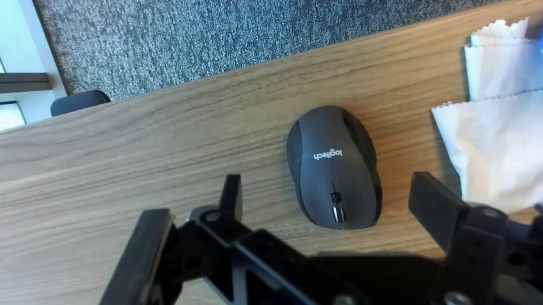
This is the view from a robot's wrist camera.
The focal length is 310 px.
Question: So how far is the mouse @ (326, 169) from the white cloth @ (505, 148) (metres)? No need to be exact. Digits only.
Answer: 0.13

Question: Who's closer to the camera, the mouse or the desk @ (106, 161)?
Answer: mouse

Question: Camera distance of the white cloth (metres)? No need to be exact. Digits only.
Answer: 0.22

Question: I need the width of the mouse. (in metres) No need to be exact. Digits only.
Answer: 0.06

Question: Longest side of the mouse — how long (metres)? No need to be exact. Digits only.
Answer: 0.10

